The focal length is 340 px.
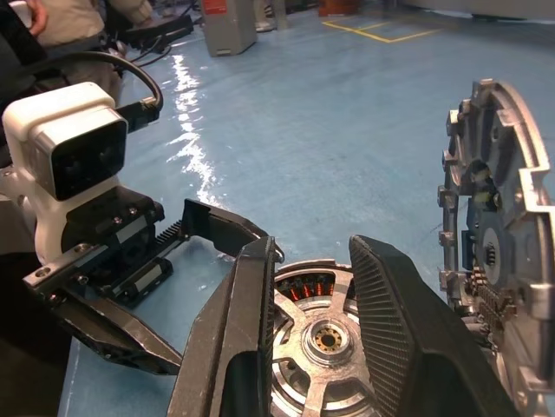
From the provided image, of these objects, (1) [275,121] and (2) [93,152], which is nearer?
(2) [93,152]

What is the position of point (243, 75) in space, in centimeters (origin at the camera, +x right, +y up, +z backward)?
(-5.0, 22.4, -55.9)

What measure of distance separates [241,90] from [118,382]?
1.376 feet

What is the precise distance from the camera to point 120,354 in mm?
135

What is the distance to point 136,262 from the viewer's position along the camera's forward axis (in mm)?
188

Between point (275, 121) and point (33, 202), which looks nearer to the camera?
point (33, 202)

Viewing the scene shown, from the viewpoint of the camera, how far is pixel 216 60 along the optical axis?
27.01 inches

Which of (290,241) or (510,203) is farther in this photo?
(290,241)

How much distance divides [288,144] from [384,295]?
27.2cm

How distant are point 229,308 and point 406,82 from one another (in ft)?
1.387

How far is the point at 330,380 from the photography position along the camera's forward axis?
12.7cm

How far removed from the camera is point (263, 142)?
347mm

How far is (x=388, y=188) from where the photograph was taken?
0.253m

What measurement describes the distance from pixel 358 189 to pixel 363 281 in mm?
175

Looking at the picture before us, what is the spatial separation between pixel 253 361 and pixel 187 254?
0.172 meters

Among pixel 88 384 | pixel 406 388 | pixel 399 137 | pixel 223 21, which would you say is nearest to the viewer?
pixel 406 388

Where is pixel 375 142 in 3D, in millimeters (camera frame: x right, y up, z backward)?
(92, 62, -308)

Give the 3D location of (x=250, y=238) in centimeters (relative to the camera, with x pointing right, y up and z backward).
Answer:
(-1.2, -1.4, -18.2)

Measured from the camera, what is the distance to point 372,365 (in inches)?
3.17

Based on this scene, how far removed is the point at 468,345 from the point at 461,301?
2.20 inches

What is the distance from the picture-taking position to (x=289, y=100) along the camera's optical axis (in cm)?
43.1

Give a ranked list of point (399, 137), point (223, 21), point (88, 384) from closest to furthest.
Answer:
point (88, 384) < point (399, 137) < point (223, 21)

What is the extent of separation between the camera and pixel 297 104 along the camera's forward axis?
41.5 cm
